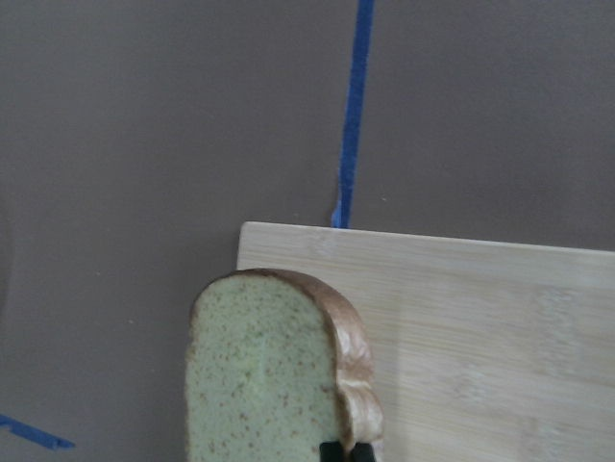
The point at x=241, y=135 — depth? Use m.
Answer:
0.29 metres
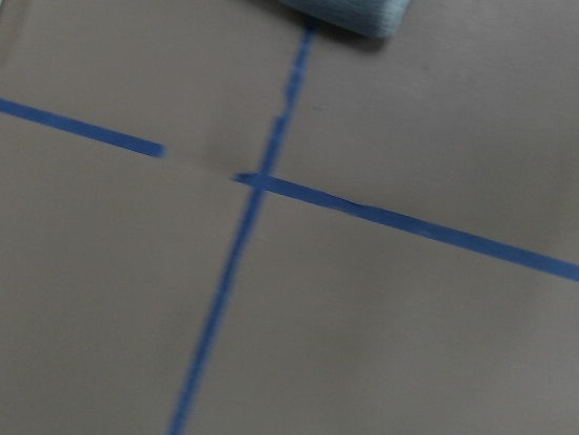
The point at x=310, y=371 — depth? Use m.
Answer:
0.32 metres
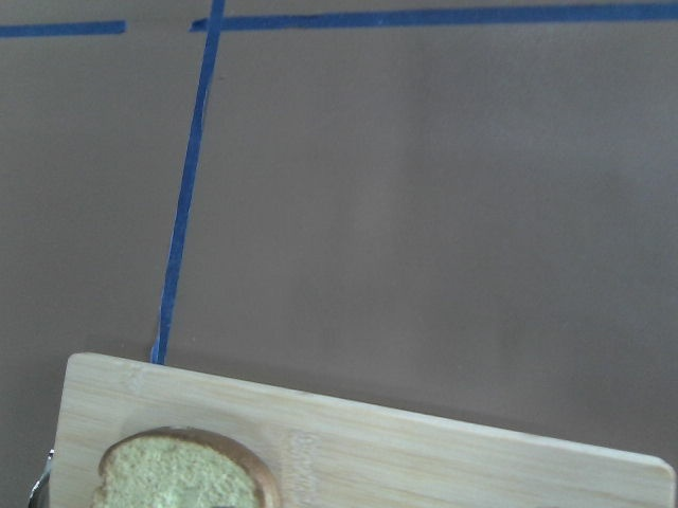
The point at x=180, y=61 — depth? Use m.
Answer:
0.34 metres
